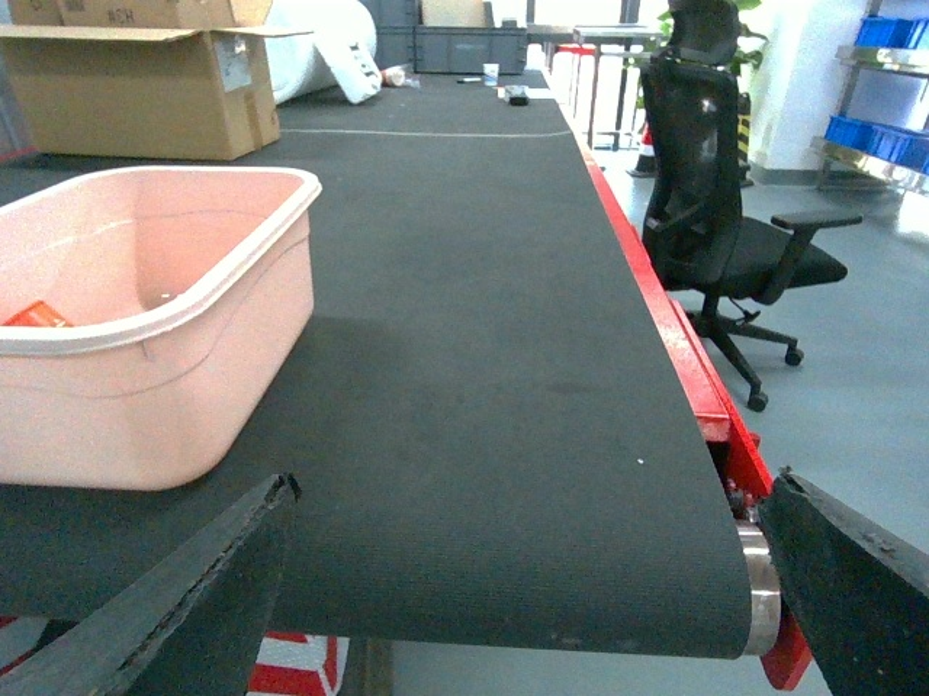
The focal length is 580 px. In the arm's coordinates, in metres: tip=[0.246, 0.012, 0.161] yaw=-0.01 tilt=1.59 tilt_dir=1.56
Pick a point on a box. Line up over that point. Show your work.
Box: at (176, 364)
Where the gripper would land: below the image
Gap right in the image ≈ -0.185 m
Gap up in the image ≈ 0.216 m
Image right, in the arm's axes = (cos(yaw), sin(yaw)) = (cos(-0.01), sin(-0.01)) = (1.000, -0.010)
Image up, in the arm's axes = (-sin(yaw), cos(yaw)) = (0.010, 1.000)
Move = gap right × image right + gap up × image up = -0.185 × (1.000, -0.010) + 0.216 × (0.010, 1.000) = (-0.183, 0.218) m
New position = tip + move = (0.246, 0.012) + (-0.183, 0.218) = (0.063, 0.230) m
Distance to move = √((-0.183)² + 0.218²) = 0.285 m
Lined up to begin with (within 0.02 m)? 0.285 ≥ 0.02, so no
